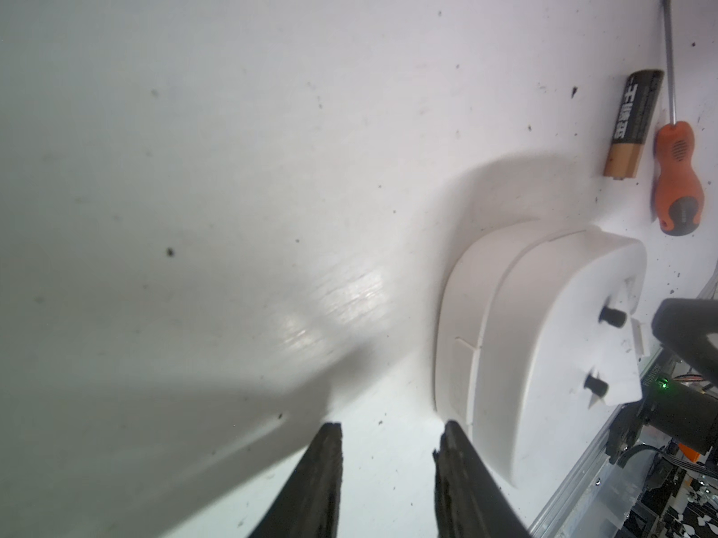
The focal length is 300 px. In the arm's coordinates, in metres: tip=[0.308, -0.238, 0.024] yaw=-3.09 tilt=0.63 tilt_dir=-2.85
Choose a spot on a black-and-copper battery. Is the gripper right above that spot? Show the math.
Black-and-copper battery: at (645, 81)
Going straight down, the gripper lands at: (368, 404)
Gap right in the picture ≈ 0.155 m
Gap up in the picture ≈ 0.110 m
Picture right, in the arm's axes = (cos(yaw), sin(yaw)) = (cos(-3.09), sin(-3.09)) = (-0.999, -0.052)
Picture up, in the arm's axes = (-sin(yaw), cos(yaw)) = (0.052, -0.999)
Move = gap right × picture right + gap up × picture up = 0.155 × (-0.999, -0.052) + 0.110 × (0.052, -0.999) = (-0.149, -0.118) m
Goal = tip + move = (0.308, -0.238) + (-0.149, -0.118) = (0.159, -0.356) m
Distance to move = √((-0.149)² + (-0.118)²) = 0.190 m
Lined up (within 0.02 m)? 0.190 ≥ 0.02, so no
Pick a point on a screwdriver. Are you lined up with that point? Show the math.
Screwdriver: at (677, 198)
Going straight down, the gripper lands at: (368, 404)
Gap right in the picture ≈ 0.243 m
Gap up in the picture ≈ 0.051 m
Picture right, in the arm's axes = (cos(yaw), sin(yaw)) = (cos(-3.09), sin(-3.09)) = (-0.999, -0.052)
Picture up, in the arm's axes = (-sin(yaw), cos(yaw)) = (0.052, -0.999)
Move = gap right × picture right + gap up × picture up = 0.243 × (-0.999, -0.052) + 0.051 × (0.052, -0.999) = (-0.240, -0.064) m
Goal = tip + move = (0.308, -0.238) + (-0.240, -0.064) = (0.068, -0.302) m
Distance to move = √((-0.240)² + (-0.064)²) = 0.248 m
Lined up (within 0.02 m)? 0.248 ≥ 0.02, so no
